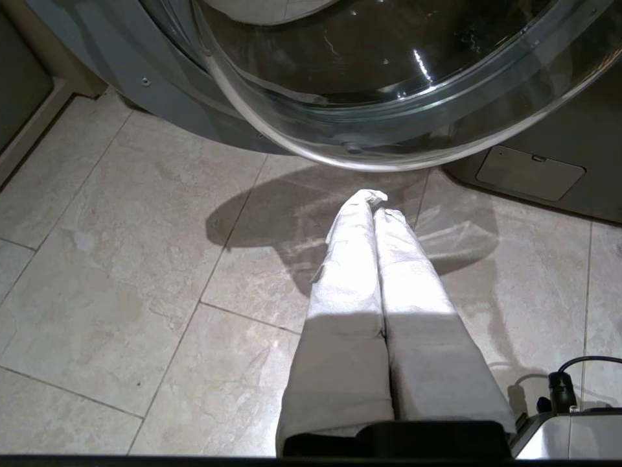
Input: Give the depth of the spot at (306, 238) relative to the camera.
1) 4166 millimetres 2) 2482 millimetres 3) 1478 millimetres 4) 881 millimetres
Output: 4
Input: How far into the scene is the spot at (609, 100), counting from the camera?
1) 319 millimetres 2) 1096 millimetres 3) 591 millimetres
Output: 3
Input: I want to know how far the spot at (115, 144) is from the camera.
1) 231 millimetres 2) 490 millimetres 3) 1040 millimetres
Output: 3
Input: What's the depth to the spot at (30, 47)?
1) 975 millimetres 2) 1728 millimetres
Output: 1
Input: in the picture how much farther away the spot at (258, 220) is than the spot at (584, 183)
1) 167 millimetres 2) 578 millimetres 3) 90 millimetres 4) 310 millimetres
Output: 1
